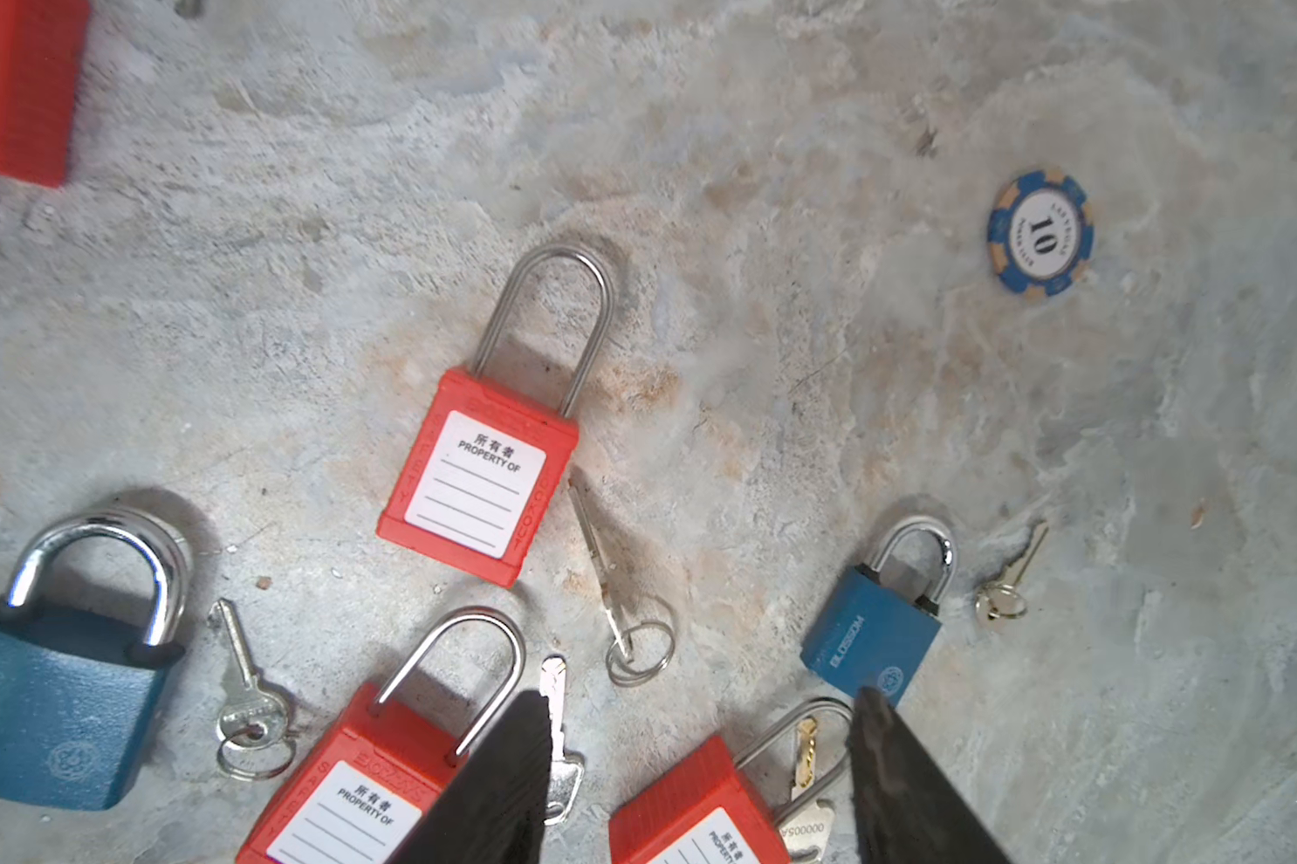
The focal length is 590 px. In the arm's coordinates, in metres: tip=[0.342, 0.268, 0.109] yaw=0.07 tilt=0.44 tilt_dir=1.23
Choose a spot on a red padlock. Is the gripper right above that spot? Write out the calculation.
Red padlock: at (694, 824)
Going straight down, the gripper lands at: (622, 538)
Gap right in the picture ≈ 0.020 m
Gap up in the picture ≈ -0.080 m
Picture right, in the arm's axes = (cos(yaw), sin(yaw)) = (cos(0.07), sin(0.07)) = (0.998, 0.070)
Picture up, in the arm's axes = (-sin(yaw), cos(yaw)) = (-0.070, 0.998)
Move = gap right * picture right + gap up * picture up = 0.020 * (0.998, 0.070) + (-0.080) * (-0.070, 0.998) = (0.026, -0.078) m
Target = tip + move = (0.342, 0.268) + (0.026, -0.078) = (0.368, 0.190) m
Length of the move = sqrt(0.026^2 + (-0.078)^2) = 0.082 m
Lined up (within 0.02 m)? 0.082 >= 0.02, so no
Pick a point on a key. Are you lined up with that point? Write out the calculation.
Key: at (807, 761)
Going straight down, the gripper lands at: (622, 538)
Gap right in the picture ≈ 0.066 m
Gap up in the picture ≈ -0.080 m
Picture right, in the arm's axes = (cos(yaw), sin(yaw)) = (cos(0.07), sin(0.07)) = (0.998, 0.070)
Picture up, in the arm's axes = (-sin(yaw), cos(yaw)) = (-0.070, 0.998)
Move = gap right * picture right + gap up * picture up = 0.066 * (0.998, 0.070) + (-0.080) * (-0.070, 0.998) = (0.071, -0.075) m
Target = tip + move = (0.342, 0.268) + (0.071, -0.075) = (0.413, 0.193) m
Length of the move = sqrt(0.071^2 + (-0.075)^2) = 0.103 m
Lined up (within 0.02 m)? 0.103 >= 0.02, so no
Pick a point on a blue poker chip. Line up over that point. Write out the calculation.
Blue poker chip: at (1040, 233)
Going straight down, the gripper lands at: (622, 538)
Gap right in the picture ≈ 0.143 m
Gap up in the picture ≈ 0.093 m
Picture right, in the arm's axes = (cos(yaw), sin(yaw)) = (cos(0.07), sin(0.07)) = (0.998, 0.070)
Picture up, in the arm's axes = (-sin(yaw), cos(yaw)) = (-0.070, 0.998)
Move = gap right * picture right + gap up * picture up = 0.143 * (0.998, 0.070) + 0.093 * (-0.070, 0.998) = (0.136, 0.103) m
Target = tip + move = (0.342, 0.268) + (0.136, 0.103) = (0.478, 0.371) m
Length of the move = sqrt(0.136^2 + 0.103^2) = 0.171 m
Lined up before the move (within 0.02 m)? 0.171 >= 0.02, so no
